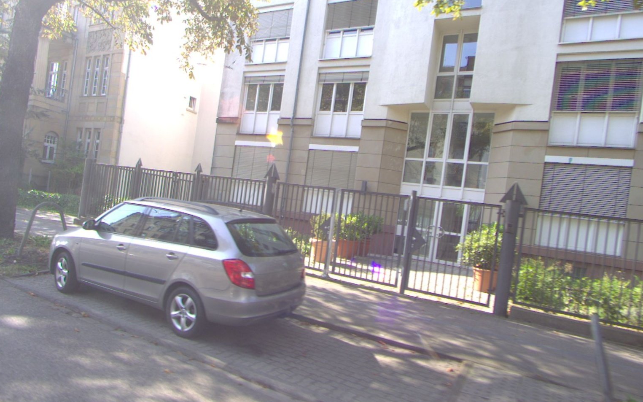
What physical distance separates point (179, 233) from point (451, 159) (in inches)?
458

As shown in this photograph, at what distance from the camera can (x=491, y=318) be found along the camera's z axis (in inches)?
289

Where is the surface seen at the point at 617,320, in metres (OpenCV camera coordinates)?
(5.24, 2.04, 7.50)

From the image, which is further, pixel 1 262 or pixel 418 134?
pixel 418 134

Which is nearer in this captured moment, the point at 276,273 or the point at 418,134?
the point at 276,273

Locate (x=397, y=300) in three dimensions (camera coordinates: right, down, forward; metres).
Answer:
(1.45, 1.81, 7.91)

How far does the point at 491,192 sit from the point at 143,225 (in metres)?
11.5

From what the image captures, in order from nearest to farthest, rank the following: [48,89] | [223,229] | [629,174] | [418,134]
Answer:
[223,229]
[629,174]
[418,134]
[48,89]

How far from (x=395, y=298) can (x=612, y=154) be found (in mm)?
8470

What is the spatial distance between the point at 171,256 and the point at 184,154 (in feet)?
77.1

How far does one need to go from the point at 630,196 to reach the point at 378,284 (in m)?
8.04

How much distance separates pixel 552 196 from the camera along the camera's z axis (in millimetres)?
12645

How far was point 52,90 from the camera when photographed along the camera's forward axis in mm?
25732

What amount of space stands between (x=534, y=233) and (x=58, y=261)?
12277mm

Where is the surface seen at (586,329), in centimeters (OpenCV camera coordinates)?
(436, 203, 693)

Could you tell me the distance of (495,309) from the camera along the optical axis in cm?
764

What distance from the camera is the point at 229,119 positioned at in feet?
60.6

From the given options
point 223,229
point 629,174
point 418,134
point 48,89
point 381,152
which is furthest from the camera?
point 48,89

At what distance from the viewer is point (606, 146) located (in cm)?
1226

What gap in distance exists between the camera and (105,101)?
22748mm

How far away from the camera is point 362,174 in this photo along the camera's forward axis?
15.4m

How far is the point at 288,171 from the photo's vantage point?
55.4 feet
